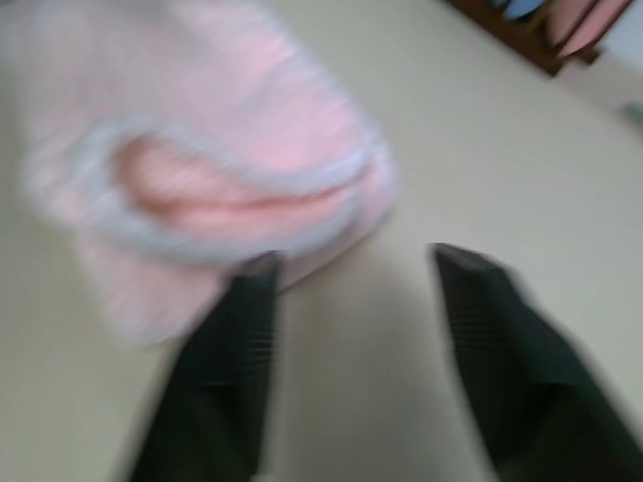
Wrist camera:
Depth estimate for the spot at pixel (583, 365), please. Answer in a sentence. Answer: The depth of the spot at pixel (583, 365) is 65 millimeters.
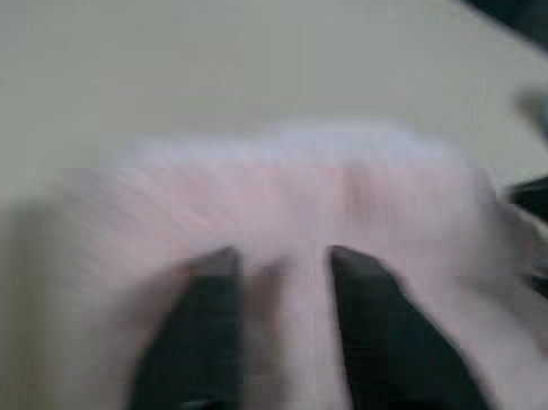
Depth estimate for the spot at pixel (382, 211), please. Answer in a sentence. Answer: The depth of the spot at pixel (382, 211) is 146 millimeters.
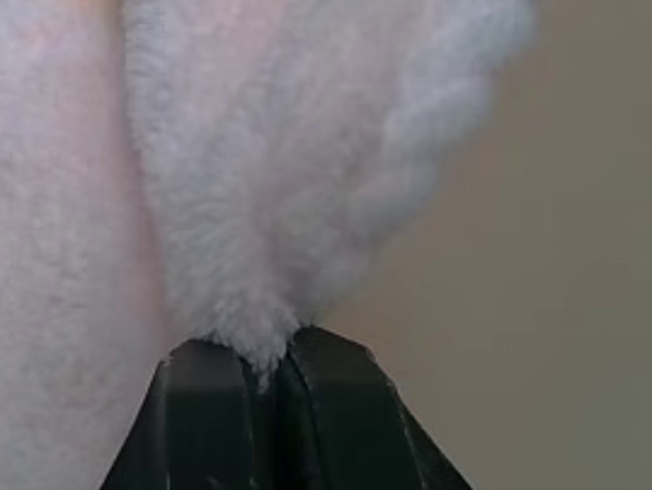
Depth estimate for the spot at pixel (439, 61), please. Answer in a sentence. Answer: The depth of the spot at pixel (439, 61) is 91 millimeters.
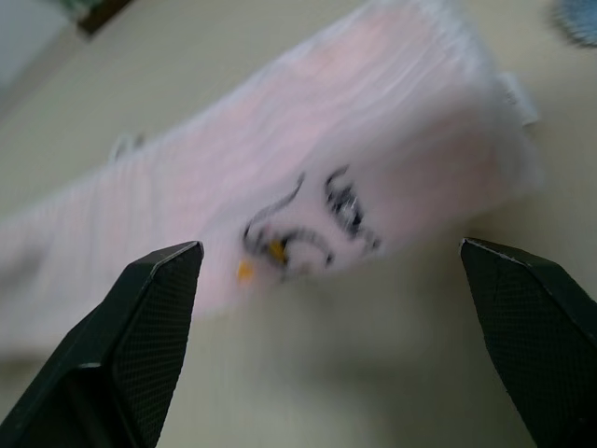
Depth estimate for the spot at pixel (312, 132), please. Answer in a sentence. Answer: The depth of the spot at pixel (312, 132) is 148 millimeters.
